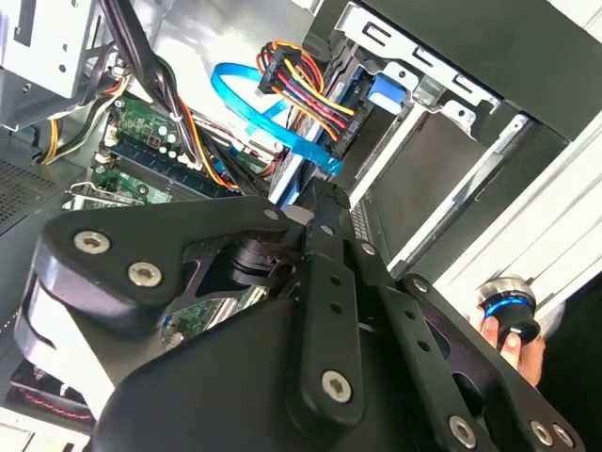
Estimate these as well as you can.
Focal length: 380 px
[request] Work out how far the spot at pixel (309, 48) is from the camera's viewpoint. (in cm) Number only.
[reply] 15.9
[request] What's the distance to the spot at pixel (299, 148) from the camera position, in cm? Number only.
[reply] 19.3
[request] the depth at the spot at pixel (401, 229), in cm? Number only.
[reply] 28.1
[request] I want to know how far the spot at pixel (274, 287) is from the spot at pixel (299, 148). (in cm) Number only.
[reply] 10.1
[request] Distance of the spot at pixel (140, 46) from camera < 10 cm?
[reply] No
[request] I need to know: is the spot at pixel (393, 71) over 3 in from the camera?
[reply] Yes
